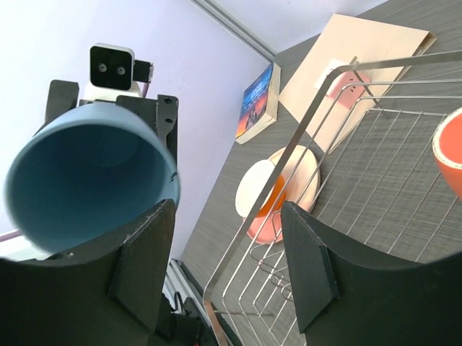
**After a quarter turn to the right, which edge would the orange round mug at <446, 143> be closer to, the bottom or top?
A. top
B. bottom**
B.

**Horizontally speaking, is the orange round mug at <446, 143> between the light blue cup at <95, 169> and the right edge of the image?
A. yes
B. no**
A.

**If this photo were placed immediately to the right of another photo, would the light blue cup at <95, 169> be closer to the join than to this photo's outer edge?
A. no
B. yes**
B.

